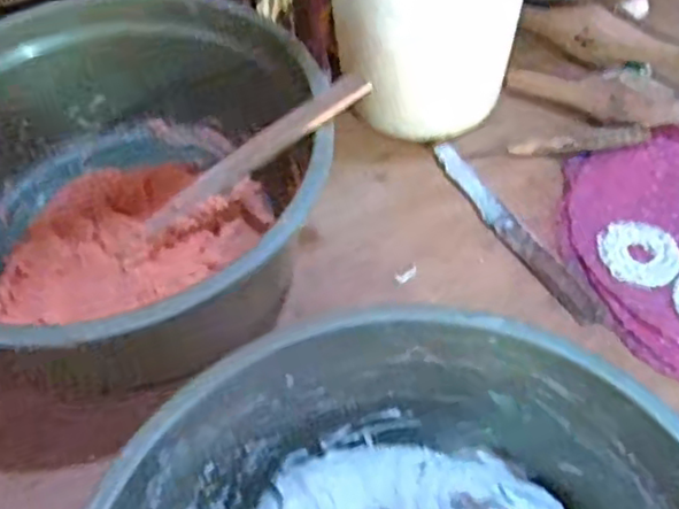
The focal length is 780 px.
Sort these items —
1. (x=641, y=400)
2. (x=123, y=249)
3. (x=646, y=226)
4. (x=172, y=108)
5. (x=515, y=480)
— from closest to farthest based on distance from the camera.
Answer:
(x=641, y=400)
(x=515, y=480)
(x=123, y=249)
(x=646, y=226)
(x=172, y=108)

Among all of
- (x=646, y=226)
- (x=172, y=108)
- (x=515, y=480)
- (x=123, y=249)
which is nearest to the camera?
(x=515, y=480)

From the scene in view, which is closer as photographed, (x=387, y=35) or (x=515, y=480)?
(x=515, y=480)

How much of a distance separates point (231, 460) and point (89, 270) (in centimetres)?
23.9

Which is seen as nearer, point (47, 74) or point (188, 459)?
point (188, 459)

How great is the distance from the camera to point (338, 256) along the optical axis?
32.01 inches

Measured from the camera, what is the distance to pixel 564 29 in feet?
3.136

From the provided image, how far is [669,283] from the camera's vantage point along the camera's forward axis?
76.4cm

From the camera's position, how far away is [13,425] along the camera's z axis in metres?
0.721

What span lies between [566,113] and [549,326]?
0.276 m

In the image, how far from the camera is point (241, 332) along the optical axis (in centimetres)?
75.6

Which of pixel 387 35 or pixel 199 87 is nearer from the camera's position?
pixel 387 35

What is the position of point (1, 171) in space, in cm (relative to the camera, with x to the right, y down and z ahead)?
(-36.4, -9.1, 85.3)

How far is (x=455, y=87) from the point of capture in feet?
2.773

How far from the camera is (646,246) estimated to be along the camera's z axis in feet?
2.582

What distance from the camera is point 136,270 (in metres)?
0.703

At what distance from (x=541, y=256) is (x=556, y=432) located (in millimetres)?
239

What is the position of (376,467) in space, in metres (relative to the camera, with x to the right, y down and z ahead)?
(0.028, 0.158, 0.602)

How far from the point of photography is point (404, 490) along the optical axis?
1.943 feet

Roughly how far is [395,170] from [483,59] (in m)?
0.158

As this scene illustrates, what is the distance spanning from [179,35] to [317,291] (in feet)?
1.025

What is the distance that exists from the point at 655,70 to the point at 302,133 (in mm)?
481

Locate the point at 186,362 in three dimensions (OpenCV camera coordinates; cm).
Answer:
(-14.1, 9.8, 74.2)
